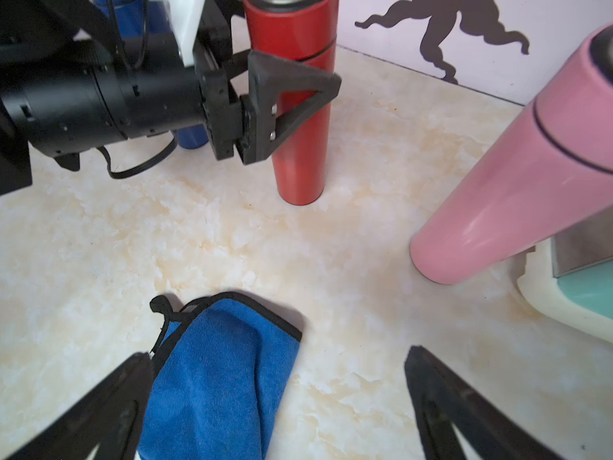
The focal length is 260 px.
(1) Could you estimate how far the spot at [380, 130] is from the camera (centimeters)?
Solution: roughly 45.8 centimeters
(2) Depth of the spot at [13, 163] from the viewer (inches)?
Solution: roughly 5.0 inches
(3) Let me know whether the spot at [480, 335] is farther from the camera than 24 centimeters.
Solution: yes
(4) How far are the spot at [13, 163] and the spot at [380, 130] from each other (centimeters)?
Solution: roughly 45.9 centimeters
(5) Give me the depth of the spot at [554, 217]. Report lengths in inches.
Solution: roughly 6.9 inches
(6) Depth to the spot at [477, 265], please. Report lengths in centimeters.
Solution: roughly 26.2 centimeters
